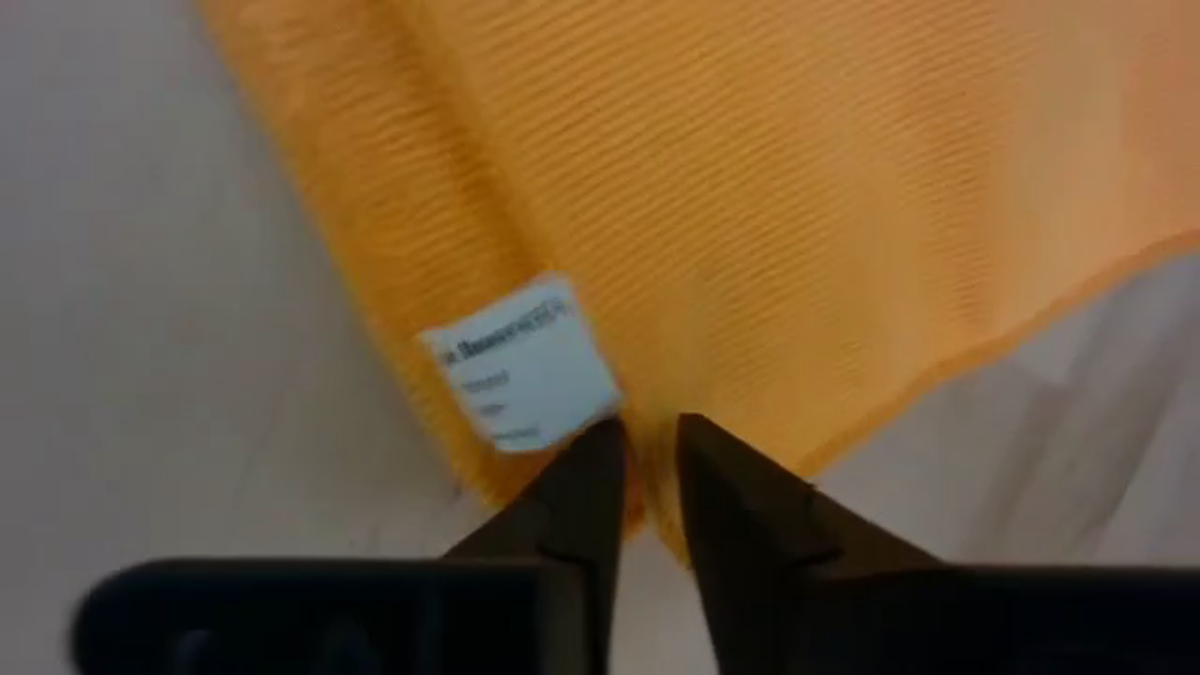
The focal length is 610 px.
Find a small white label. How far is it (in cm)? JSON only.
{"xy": [520, 360], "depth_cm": 9.5}
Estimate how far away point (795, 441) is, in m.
0.125
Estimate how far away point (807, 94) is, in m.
0.110
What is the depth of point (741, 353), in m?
0.115
